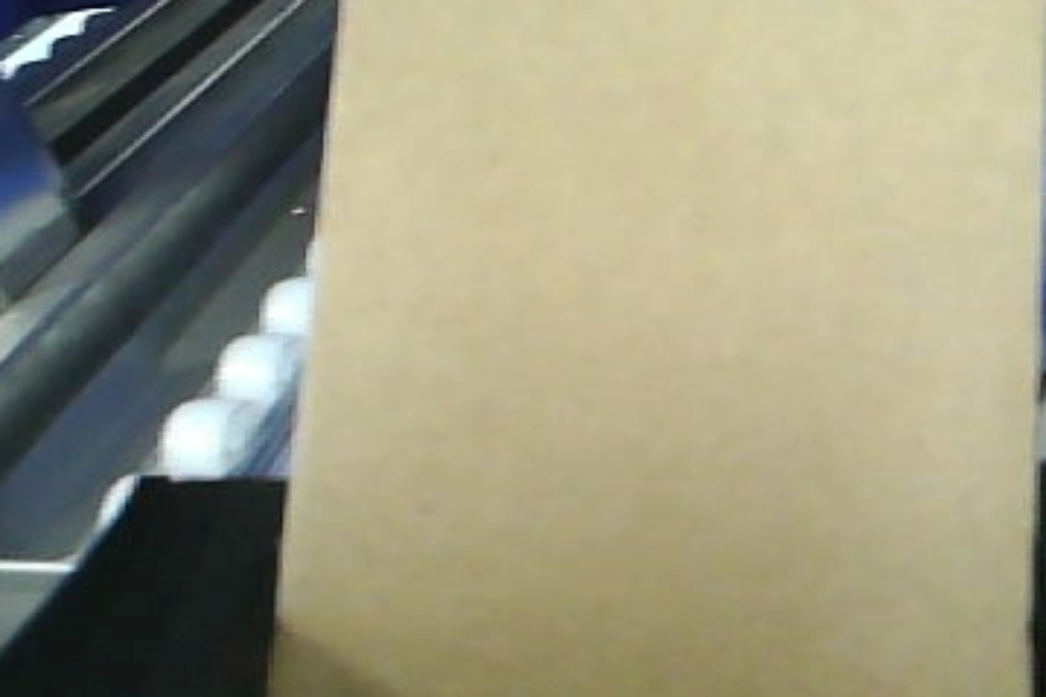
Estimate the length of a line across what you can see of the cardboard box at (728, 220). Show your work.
Real span ≈ 4.5 cm
Edges: (323, 207), (1042, 231)
Apparent span = √((1042 − 323)² + (231 − 207)²) = 719 px
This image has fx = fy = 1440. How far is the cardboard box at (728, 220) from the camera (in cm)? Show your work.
Distance from the camera = focal length × real span ÷ apparent span = 1440 × 4.5 ÷ 719 = 9.0 cm
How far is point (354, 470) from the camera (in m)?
0.088
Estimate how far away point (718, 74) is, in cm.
8.6
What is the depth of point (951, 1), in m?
0.088
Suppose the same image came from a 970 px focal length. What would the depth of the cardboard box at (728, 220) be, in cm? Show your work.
Distance from the camera = focal length × real span ÷ apparent span = 970 × 4.5 ÷ 719 = 6.1 cm
